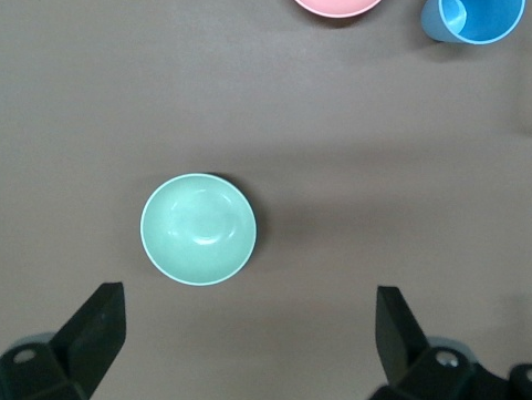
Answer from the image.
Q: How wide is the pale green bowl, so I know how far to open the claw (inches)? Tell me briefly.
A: Somewhere near 5 inches.
